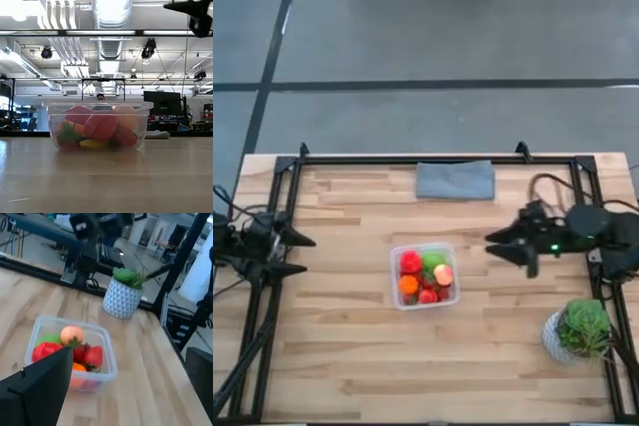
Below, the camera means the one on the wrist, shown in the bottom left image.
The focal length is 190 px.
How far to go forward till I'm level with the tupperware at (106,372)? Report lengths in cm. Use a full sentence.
The remaining forward travel before the fingers are even with the tupperware at (106,372) is 22 centimeters.
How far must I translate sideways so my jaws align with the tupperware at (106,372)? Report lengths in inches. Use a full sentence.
The arm's lateral step to align the jaws with the tupperware at (106,372) is 1 inch to the left.
